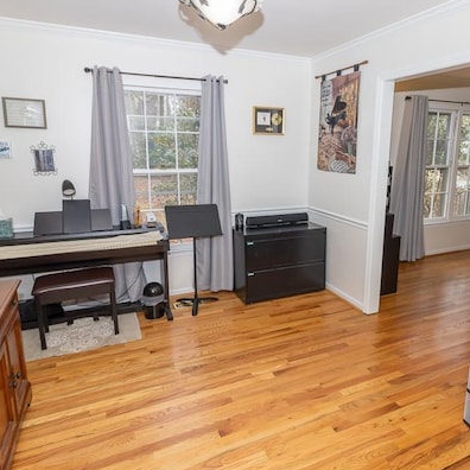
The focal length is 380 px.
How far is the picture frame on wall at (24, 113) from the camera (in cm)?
317.4
